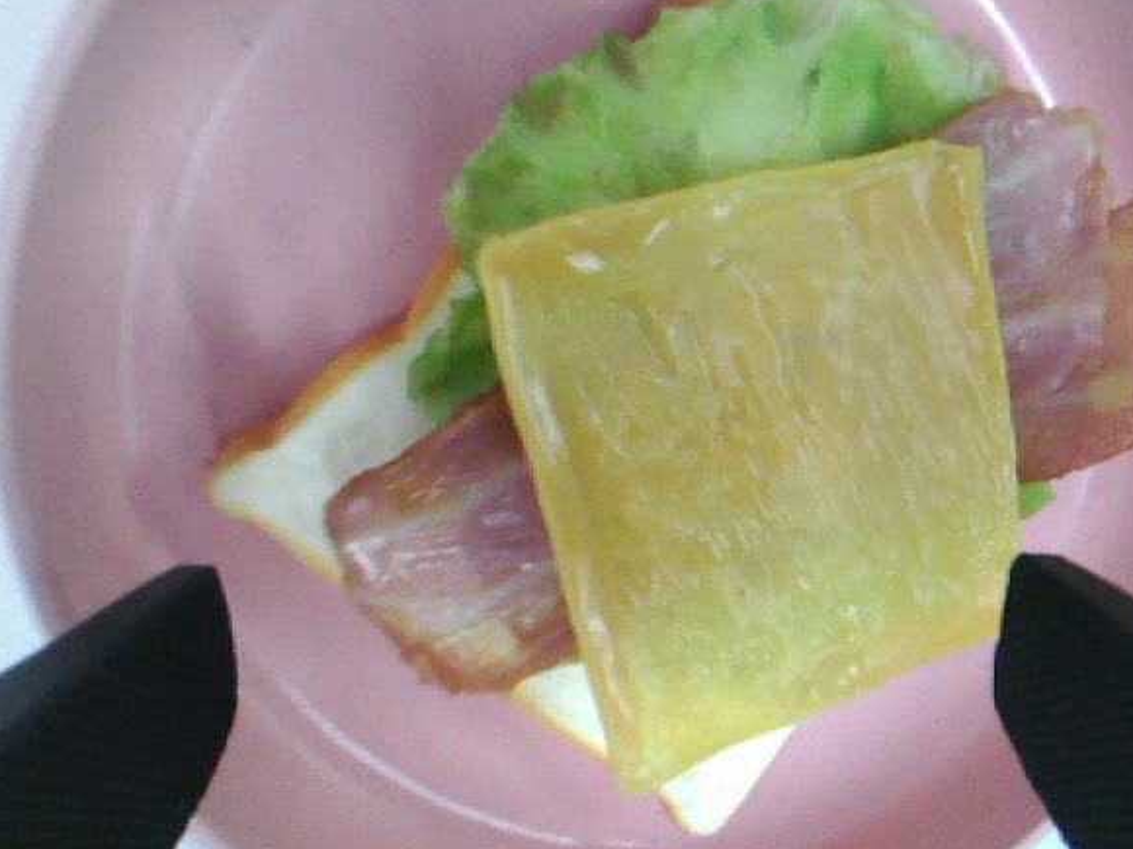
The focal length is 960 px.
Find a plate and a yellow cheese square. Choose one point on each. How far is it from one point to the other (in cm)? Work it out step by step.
Plate: at (260, 120), depth ≈ 14.9 cm
Yellow cheese square: at (751, 363), depth ≈ 13.1 cm
Difference across the image ≈ 8.2 cm
Depth difference = 14.9 − 13.1 = 1.8 cm
Distance = √(difference across the image² + depth difference²) = √(8.2² + 1.8²) = 8.4 cm
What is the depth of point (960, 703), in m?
0.199
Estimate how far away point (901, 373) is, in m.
0.139
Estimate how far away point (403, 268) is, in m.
0.161
